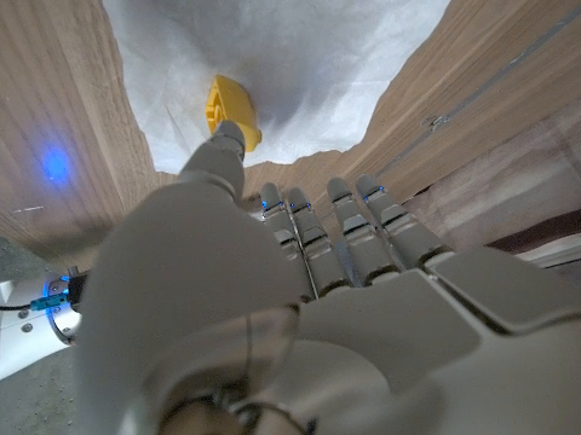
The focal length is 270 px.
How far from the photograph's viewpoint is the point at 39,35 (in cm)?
12.3

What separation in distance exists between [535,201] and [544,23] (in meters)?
0.353

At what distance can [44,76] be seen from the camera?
13.9 cm

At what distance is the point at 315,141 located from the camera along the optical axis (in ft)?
0.910

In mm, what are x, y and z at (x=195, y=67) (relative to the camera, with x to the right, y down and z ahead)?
(-55, -81, 159)

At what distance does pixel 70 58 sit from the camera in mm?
135

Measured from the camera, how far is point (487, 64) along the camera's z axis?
25.4 centimetres

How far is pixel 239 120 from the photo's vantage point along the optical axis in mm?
169

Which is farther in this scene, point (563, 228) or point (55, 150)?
point (563, 228)

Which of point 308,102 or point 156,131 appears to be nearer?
point 156,131

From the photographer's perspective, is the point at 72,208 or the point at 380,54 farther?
the point at 72,208

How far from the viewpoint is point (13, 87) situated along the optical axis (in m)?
0.140

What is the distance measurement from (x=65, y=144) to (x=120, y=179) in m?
0.057

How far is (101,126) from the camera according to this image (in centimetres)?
18.0

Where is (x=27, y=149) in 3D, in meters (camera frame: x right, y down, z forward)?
(-0.172, -0.041, 0.178)

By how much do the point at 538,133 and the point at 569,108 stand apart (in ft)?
0.157

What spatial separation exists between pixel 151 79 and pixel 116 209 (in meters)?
0.179

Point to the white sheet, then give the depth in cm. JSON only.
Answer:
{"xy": [298, 61], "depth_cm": 18.0}
